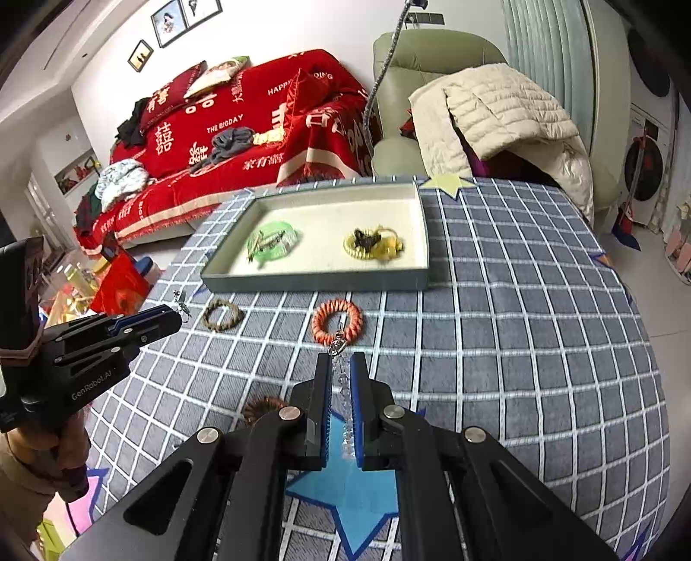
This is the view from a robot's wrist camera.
Compute the norm of the vector from the spot at pixel (276, 237) to the spot at pixel (161, 178). Give it in centimeters. Format: JSON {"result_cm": 200.0}
what is distance of the spot at pixel (511, 468) to the camera
Give it in centimeters. Format: JSON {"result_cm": 4.7}
Tell me the distance from the camera to the spot at pixel (161, 178). Give it in centimeters. Format: JSON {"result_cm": 163.0}
If I'm looking through this camera, how far away is the spot at pixel (465, 251) in centimeters? Format: JSON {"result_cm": 30.5}
what is distance between the spot at pixel (200, 159) and the spot at pixel (131, 370)
Give it in centimeters. Format: JSON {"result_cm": 174.4}
What's the difference between how far the spot at pixel (200, 159) is and how far the spot at pixel (464, 212) is from the camera in centimeters? Format: JSON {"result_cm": 113.4}
Would you say the spot at pixel (276, 237) lies more than 21 cm from where the camera is? Format: JSON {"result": true}
